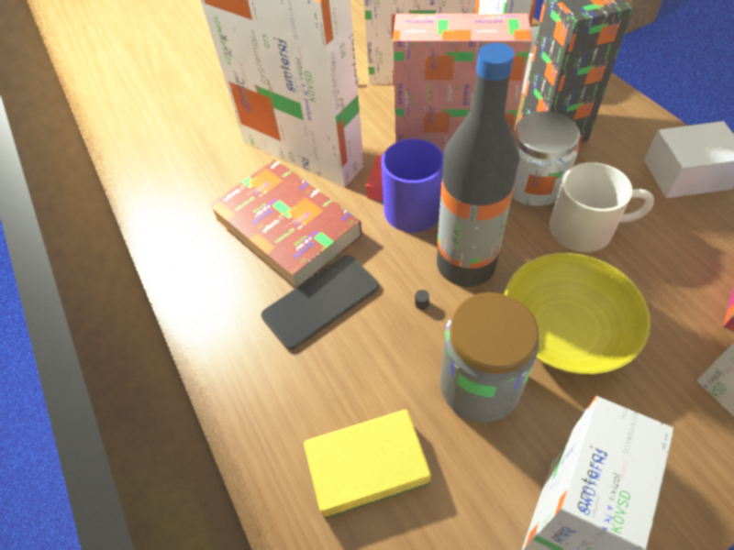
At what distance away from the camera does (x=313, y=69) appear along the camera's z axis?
2.204ft

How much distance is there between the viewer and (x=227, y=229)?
0.782m

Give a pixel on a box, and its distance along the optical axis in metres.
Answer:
[575,58], 0.709 metres

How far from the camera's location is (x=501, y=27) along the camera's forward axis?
0.665 m

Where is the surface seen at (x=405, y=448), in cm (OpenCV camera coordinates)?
(3.8, 17.4, 56.6)

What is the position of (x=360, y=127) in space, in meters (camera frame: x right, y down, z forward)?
(-0.009, -0.203, 0.779)

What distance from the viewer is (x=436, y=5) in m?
0.829

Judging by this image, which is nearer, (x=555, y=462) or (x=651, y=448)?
(x=651, y=448)

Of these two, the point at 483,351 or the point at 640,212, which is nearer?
the point at 483,351

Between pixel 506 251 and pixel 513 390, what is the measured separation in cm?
24.1

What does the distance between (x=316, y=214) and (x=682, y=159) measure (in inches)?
18.89

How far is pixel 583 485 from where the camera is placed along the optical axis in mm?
404

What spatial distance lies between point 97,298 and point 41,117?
0.921 ft

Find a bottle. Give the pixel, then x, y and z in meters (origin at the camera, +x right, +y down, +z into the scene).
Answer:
(478,177), at (0.109, -0.096, 0.553)

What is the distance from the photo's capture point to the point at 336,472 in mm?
557

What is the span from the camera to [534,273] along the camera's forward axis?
678 millimetres

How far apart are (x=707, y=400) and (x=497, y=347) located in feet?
0.893

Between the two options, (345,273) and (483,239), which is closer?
(483,239)

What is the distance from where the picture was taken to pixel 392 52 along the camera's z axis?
0.899 m

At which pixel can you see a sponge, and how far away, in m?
(366, 464), 0.559 m

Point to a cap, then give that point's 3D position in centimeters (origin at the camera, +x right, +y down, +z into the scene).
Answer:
(421, 300), at (6.5, 3.0, 67.5)
